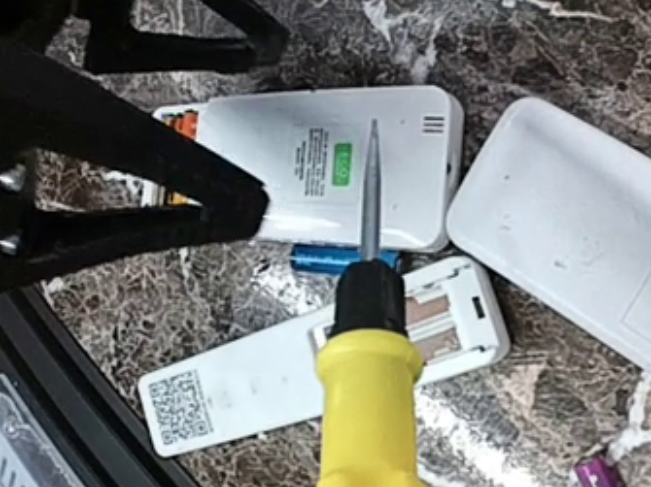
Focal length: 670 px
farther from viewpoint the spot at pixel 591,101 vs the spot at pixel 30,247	the spot at pixel 591,101
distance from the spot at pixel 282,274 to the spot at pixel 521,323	9.4 cm
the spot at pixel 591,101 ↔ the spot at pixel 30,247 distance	17.3 cm
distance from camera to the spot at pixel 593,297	18.1 cm
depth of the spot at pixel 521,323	20.9 cm
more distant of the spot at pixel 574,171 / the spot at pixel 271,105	the spot at pixel 271,105
